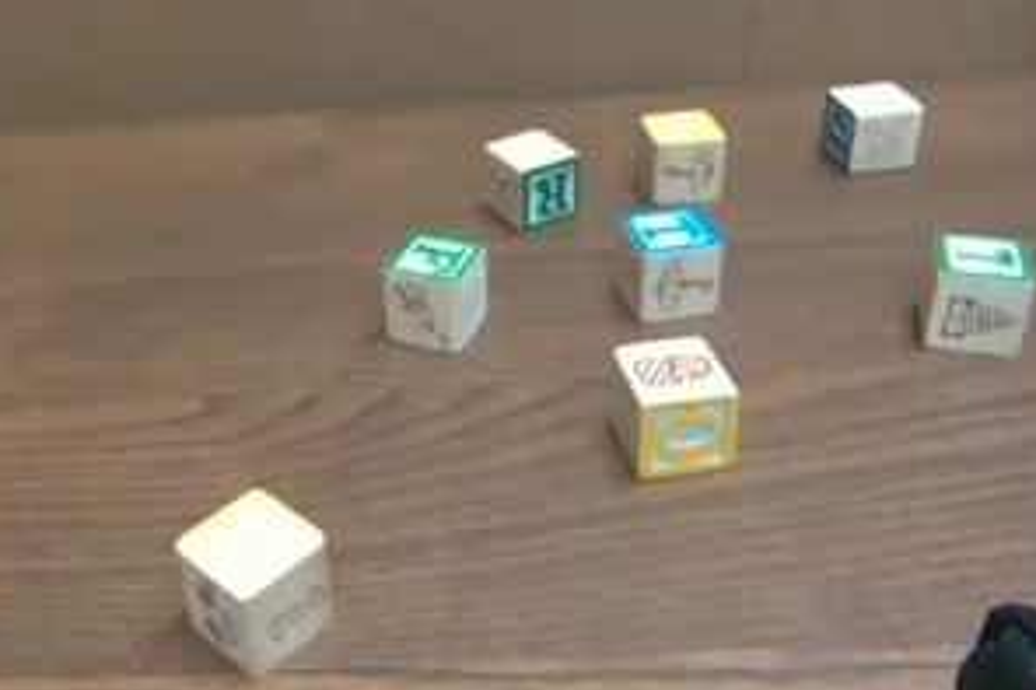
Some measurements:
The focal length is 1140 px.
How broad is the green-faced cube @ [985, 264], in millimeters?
32
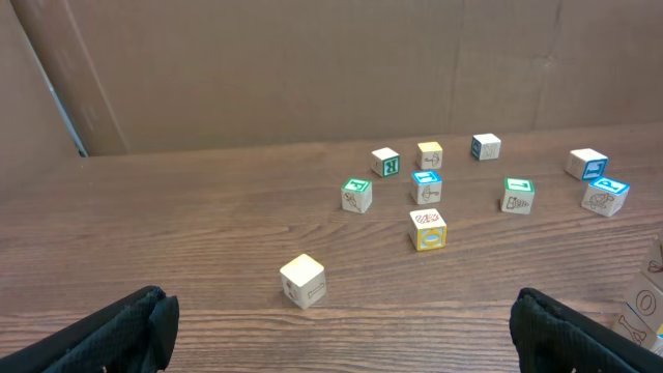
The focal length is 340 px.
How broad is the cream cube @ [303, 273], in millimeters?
41
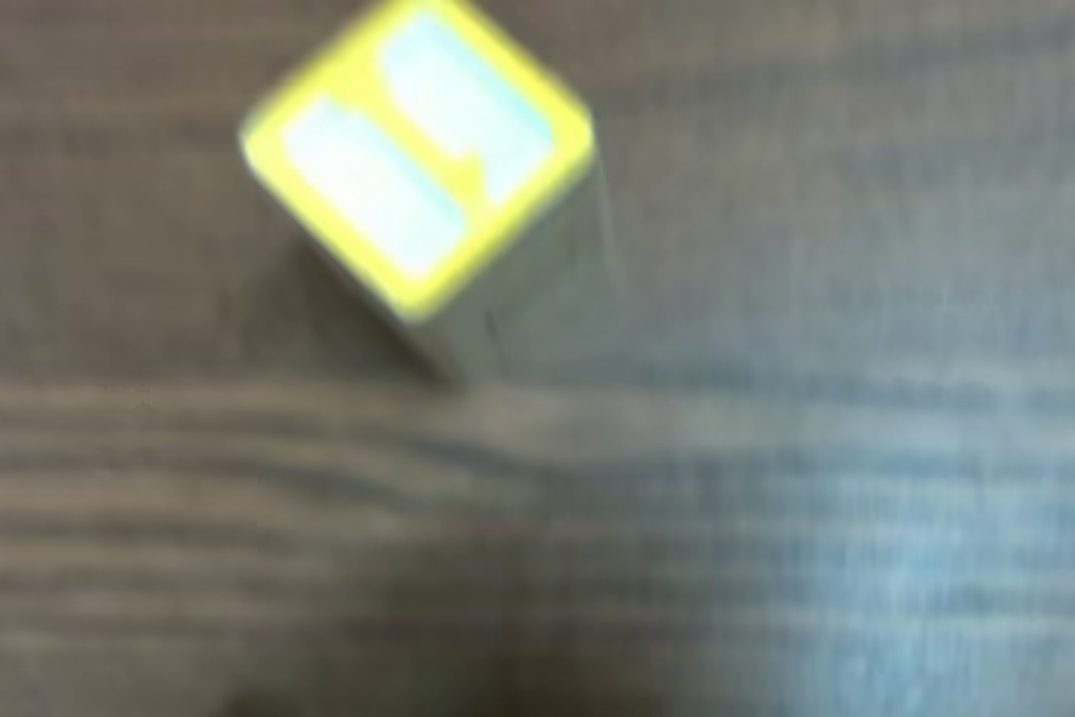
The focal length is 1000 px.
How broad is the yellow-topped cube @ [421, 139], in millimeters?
38
